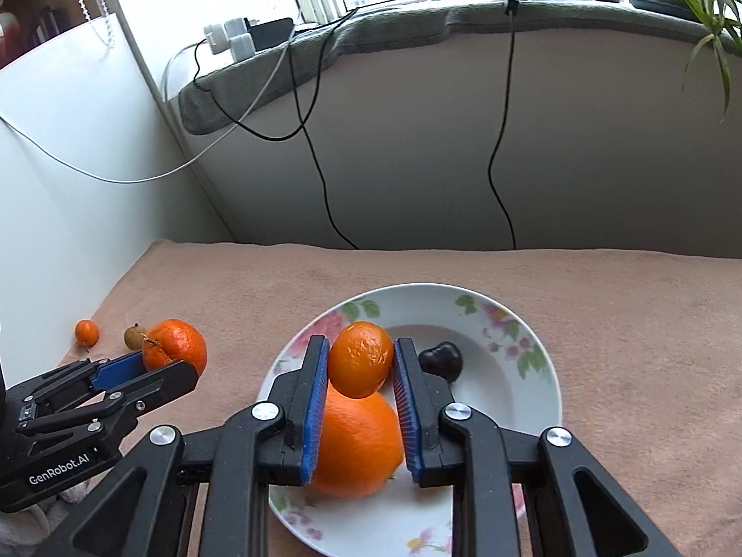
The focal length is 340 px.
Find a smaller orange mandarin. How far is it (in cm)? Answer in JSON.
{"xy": [360, 358], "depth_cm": 11.1}
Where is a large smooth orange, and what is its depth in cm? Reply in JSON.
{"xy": [357, 450], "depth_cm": 13.6}
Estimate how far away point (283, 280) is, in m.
0.324
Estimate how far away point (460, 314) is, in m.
0.211
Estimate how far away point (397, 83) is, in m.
0.328
